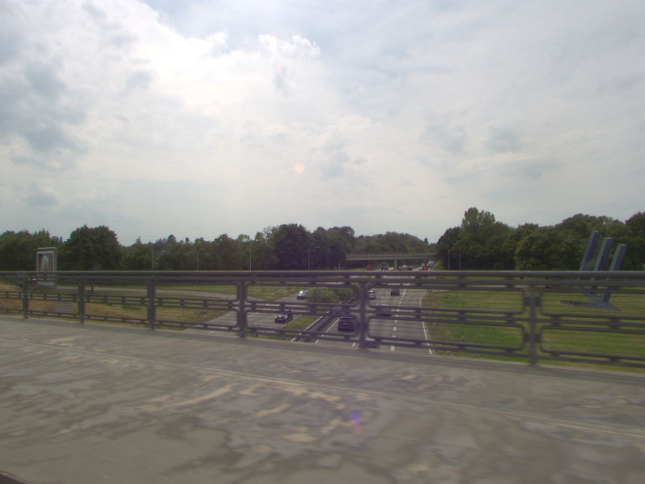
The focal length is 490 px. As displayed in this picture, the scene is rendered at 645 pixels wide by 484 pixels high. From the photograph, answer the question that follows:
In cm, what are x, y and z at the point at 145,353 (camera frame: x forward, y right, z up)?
(697, -251, -153)

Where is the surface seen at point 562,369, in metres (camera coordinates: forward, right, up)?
(37.58, 18.38, -9.43)

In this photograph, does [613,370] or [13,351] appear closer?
[13,351]

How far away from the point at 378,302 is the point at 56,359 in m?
4.45

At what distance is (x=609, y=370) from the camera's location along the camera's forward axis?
123ft

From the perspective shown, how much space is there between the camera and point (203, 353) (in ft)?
22.6

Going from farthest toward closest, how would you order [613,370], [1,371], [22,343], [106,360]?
[613,370]
[22,343]
[106,360]
[1,371]

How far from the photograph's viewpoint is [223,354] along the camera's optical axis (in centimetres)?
687

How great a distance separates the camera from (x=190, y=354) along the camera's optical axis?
682 cm

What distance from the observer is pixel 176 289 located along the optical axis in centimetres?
878

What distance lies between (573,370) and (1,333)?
38492mm

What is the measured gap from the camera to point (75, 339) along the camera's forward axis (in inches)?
325

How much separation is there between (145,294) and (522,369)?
34.3 meters

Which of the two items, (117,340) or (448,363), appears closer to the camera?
(117,340)

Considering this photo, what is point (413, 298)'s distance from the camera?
627 cm

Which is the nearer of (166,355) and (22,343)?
(166,355)

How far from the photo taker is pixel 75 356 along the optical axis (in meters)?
6.88

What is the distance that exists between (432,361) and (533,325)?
117 feet

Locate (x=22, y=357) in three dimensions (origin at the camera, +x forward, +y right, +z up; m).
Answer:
(6.87, -4.21, -1.56)

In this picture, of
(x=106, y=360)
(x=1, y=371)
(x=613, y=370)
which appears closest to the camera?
(x=1, y=371)

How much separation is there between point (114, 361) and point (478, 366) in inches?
1374

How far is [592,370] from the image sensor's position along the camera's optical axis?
1478 inches

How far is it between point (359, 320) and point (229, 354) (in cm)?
188
